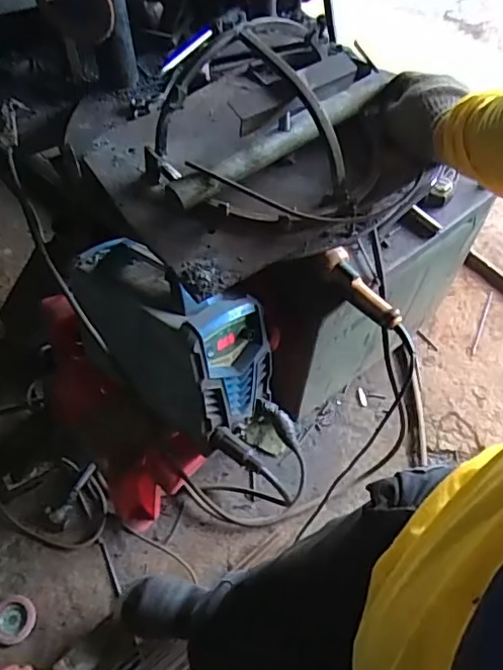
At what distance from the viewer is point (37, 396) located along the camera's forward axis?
4.362ft

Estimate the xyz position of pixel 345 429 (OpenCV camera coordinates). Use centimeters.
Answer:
(22.1, 22.4, 135.3)

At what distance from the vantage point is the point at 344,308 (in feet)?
3.113

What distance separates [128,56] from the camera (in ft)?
2.299

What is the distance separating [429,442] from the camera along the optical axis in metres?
1.346

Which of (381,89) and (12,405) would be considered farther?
(12,405)

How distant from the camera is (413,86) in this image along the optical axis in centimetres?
59.3

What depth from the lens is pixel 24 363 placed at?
53.63 inches

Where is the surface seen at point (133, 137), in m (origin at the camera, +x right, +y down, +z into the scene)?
(-0.138, -0.230, 0.652)

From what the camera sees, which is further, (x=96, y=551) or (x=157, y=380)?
(x=96, y=551)

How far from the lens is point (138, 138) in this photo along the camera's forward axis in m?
0.646

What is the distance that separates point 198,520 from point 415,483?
2.822ft

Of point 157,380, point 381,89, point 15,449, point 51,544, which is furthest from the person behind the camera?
point 15,449

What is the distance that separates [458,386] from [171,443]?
764mm

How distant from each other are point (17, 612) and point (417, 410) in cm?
95.4

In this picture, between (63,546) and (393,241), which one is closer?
(393,241)

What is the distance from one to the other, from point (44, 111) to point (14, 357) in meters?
0.810

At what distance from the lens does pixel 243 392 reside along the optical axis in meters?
0.960

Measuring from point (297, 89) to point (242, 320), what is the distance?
17.34 inches

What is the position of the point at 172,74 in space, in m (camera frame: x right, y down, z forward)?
(-0.104, -0.344, 0.738)

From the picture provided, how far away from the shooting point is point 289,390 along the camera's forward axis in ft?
3.819

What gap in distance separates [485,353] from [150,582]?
38.78 inches

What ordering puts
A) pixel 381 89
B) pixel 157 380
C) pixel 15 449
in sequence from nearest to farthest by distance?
pixel 381 89 → pixel 157 380 → pixel 15 449
